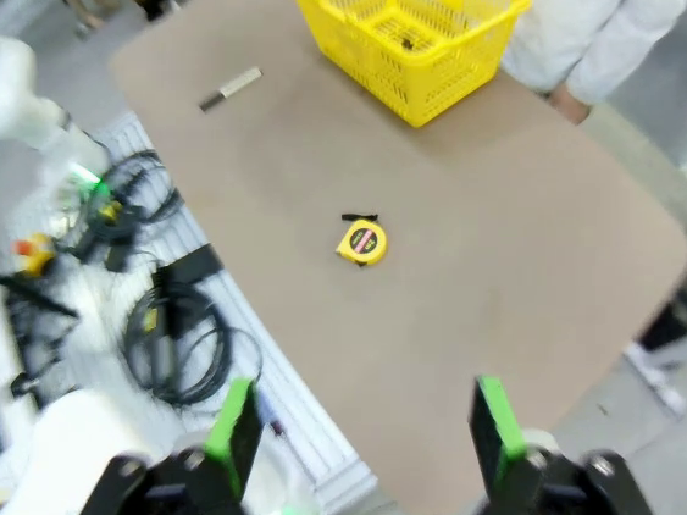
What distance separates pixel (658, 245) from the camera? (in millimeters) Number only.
519
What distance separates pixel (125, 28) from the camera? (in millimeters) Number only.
2629
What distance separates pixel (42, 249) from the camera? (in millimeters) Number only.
1311
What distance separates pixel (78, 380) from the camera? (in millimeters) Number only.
1128
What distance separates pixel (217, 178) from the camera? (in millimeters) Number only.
773
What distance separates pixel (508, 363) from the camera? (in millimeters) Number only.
527
